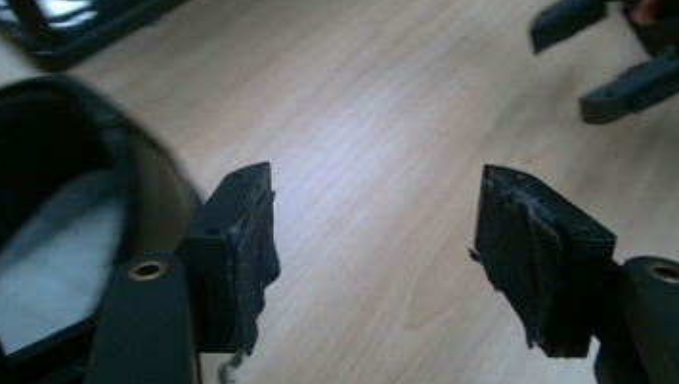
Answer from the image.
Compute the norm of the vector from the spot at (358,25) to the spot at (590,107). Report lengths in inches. 6.1 inches
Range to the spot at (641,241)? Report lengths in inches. 9.6 inches
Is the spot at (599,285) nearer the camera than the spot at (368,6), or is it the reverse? The spot at (599,285)
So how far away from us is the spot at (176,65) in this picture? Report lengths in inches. 9.4 inches
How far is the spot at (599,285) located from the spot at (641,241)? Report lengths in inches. 8.6 inches
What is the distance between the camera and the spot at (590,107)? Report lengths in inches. 7.7 inches
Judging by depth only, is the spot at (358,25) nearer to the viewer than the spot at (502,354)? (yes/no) No
